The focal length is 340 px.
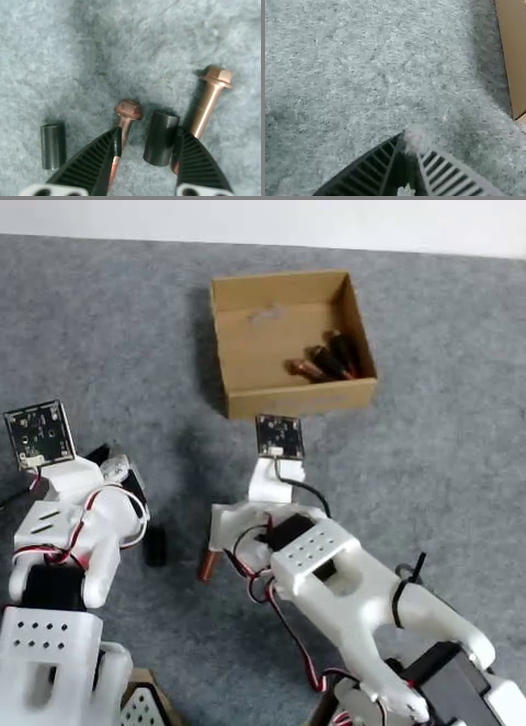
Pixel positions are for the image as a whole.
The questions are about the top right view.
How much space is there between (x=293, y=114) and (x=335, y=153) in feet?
0.125

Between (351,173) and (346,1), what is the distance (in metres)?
0.204

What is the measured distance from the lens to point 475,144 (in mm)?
233

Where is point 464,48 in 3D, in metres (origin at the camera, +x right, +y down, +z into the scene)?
(0.057, -0.041, 0.277)

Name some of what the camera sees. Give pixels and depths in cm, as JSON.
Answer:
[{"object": "cardboard box", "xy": [517, 37], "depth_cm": 25.6}]

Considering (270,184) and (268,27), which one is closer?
(270,184)

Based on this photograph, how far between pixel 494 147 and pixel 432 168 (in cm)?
14.3

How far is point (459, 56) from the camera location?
0.272 m

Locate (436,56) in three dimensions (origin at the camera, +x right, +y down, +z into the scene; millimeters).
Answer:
(33, -33, 268)

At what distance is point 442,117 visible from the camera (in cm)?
24.1

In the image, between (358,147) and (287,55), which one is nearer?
(358,147)

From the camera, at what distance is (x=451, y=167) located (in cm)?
10.4

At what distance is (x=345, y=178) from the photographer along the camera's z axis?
0.348 ft

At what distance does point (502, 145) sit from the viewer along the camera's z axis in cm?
23.6

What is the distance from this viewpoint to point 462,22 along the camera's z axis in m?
0.292

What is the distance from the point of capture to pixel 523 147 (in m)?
0.238

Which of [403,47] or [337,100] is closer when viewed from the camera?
[337,100]

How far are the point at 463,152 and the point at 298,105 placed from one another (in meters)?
0.114
